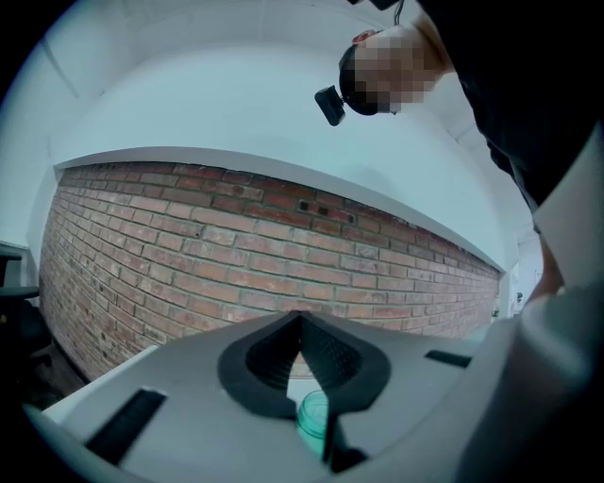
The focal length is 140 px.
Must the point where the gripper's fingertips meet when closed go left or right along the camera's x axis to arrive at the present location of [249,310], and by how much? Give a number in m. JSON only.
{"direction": "left", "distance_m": 0.165}

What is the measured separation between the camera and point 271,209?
0.478 meters

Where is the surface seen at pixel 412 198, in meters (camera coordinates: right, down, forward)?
(0.430, -0.163, 0.448)

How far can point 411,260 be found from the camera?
0.562 meters

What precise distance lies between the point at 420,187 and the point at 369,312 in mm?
559

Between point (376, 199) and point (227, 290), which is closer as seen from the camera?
point (227, 290)

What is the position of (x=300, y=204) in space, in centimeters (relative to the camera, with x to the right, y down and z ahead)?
(0.2, -13.3, 50.2)

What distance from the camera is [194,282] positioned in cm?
38.6

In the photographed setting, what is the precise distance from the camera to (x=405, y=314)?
0.509m

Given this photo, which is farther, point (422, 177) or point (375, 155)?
point (422, 177)

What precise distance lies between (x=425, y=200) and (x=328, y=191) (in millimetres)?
418

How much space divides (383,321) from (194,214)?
81.7cm

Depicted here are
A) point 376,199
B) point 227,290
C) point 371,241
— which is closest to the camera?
point 227,290

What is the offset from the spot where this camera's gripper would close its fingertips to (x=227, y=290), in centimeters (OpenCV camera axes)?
(-23.3, 10.0, 29.4)

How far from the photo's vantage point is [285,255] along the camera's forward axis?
0.460 metres

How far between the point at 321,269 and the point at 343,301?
144mm

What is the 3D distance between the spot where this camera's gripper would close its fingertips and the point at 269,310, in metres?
0.365

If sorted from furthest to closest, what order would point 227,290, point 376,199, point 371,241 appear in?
point 371,241
point 376,199
point 227,290

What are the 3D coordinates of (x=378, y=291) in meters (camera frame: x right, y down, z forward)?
(0.310, 0.201, 0.502)

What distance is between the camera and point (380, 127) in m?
0.499

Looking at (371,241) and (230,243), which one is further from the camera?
(371,241)

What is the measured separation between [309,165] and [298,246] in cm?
25.5

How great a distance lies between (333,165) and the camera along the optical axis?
393mm

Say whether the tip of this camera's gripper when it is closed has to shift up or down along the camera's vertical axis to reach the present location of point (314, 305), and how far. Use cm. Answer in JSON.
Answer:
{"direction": "down", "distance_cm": 16.0}

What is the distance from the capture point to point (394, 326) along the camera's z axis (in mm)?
488

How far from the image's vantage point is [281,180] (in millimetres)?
504

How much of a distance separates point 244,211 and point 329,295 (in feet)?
1.332
